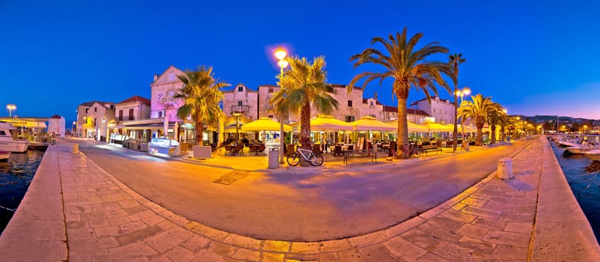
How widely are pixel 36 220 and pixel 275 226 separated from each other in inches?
164

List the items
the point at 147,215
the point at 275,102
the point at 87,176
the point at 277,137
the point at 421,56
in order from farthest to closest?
1. the point at 277,137
2. the point at 421,56
3. the point at 275,102
4. the point at 87,176
5. the point at 147,215

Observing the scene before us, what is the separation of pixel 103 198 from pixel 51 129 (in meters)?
39.1

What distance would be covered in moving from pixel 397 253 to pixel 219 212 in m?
3.52

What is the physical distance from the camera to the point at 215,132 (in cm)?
3312

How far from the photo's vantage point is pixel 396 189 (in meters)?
7.49

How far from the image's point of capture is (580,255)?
321 cm

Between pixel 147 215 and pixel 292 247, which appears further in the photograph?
pixel 147 215

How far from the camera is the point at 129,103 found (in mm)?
40969

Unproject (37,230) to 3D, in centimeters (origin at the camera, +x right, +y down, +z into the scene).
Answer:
(-415, 157, 396)

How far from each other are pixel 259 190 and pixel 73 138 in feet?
233

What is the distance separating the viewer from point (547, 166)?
11750 mm

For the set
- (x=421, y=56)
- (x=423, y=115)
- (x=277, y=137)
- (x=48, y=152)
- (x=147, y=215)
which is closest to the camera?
(x=147, y=215)

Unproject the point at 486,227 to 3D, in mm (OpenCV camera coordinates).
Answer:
(3208, 1665, 4301)

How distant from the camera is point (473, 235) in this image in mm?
3992

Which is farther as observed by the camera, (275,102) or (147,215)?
(275,102)

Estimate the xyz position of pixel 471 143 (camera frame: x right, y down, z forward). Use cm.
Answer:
(2325, 167, 3388)

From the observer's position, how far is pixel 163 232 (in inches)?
164

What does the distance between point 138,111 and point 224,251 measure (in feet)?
145

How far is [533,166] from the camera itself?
1215 centimetres

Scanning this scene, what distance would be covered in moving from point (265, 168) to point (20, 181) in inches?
384

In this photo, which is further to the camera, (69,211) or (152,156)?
(152,156)

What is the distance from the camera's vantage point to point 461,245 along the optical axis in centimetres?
366
